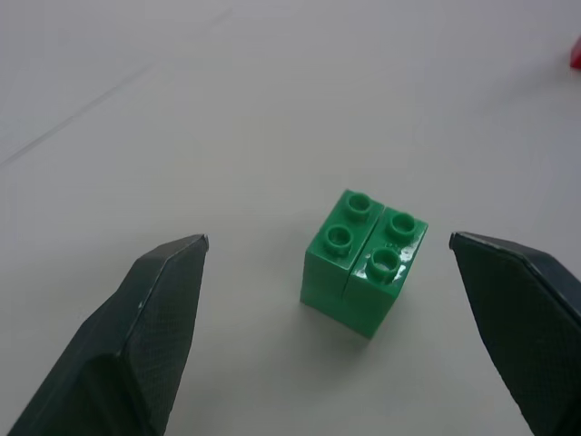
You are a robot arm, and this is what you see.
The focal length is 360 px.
Planning a pinch grasp on the green cube at pixel <359, 256>: how wide is it? To fit around the green cube at pixel <359, 256>, the fingers should spread 0.03 meters.
The green cube at pixel <359, 256> — how long is it? Based on the photo, the length of the green cube at pixel <359, 256> is estimated at 0.05 meters.
